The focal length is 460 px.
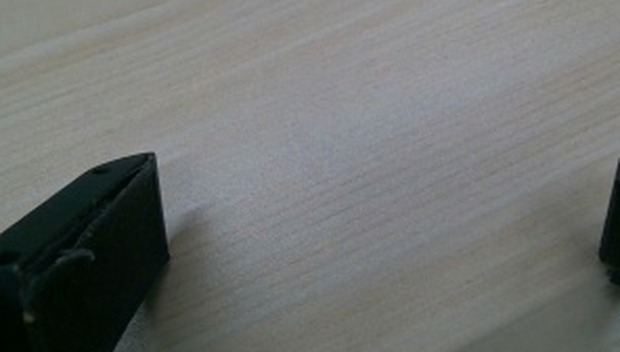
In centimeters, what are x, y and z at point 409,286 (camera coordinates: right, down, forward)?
(2.1, 2.3, 9.7)

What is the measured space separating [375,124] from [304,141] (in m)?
0.018

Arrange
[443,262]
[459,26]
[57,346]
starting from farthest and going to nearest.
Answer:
1. [459,26]
2. [443,262]
3. [57,346]

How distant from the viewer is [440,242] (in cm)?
10.0

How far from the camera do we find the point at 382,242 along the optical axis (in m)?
0.101

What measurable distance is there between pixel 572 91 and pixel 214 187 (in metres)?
0.091

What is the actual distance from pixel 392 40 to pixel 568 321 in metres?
0.078

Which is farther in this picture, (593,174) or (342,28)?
(342,28)

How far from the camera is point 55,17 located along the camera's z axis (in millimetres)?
130

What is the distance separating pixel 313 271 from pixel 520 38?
0.265 feet

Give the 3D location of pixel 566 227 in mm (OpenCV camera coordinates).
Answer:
(58, 12, 99)

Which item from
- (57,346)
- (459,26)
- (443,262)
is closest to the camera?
(57,346)

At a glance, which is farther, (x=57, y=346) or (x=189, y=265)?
(x=189, y=265)

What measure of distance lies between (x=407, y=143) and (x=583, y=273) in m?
0.048

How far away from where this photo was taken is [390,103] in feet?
0.368

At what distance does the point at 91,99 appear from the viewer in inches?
4.68

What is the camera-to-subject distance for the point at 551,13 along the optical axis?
118mm

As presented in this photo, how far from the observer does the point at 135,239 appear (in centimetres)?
8.0

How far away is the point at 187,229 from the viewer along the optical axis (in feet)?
0.348

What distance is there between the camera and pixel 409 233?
0.331ft

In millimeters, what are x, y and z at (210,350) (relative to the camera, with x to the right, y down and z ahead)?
(-20, 36, 96)

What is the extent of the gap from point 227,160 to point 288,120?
18mm
